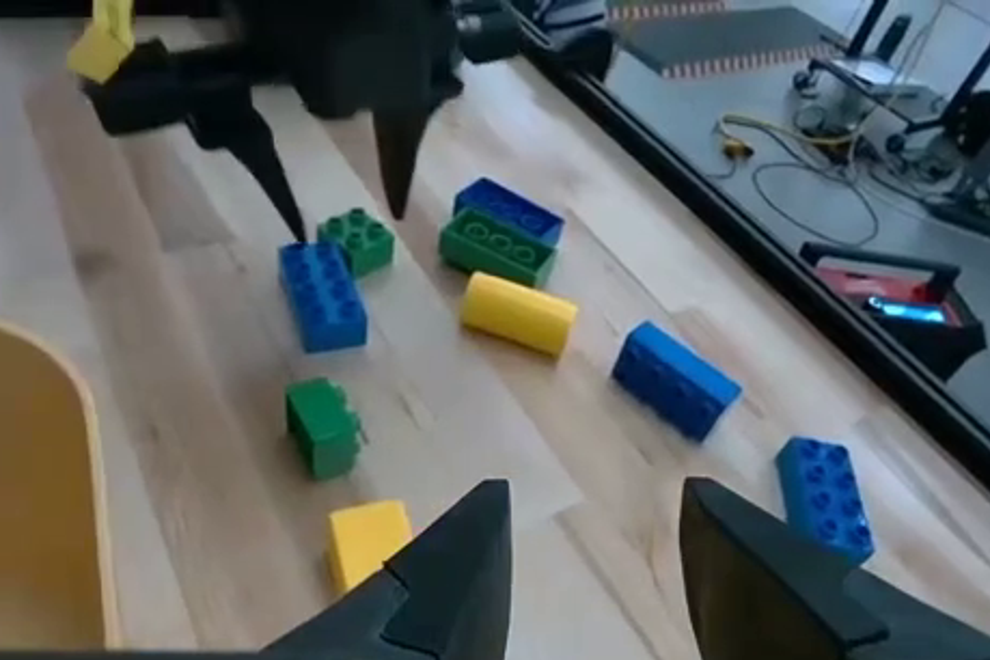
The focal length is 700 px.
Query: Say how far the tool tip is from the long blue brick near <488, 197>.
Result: around 37.0 centimetres
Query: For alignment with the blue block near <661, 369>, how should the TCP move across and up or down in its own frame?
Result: right by 6.1 centimetres, down by 6.3 centimetres
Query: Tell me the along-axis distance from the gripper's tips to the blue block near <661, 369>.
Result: around 25.4 centimetres
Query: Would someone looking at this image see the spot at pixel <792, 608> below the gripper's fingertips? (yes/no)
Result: yes
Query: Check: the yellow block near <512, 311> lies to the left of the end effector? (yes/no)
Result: yes
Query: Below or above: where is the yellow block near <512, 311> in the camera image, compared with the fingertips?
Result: above
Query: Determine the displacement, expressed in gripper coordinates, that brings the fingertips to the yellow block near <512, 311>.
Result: left by 1.7 centimetres, down by 3.7 centimetres, forward by 27.7 centimetres
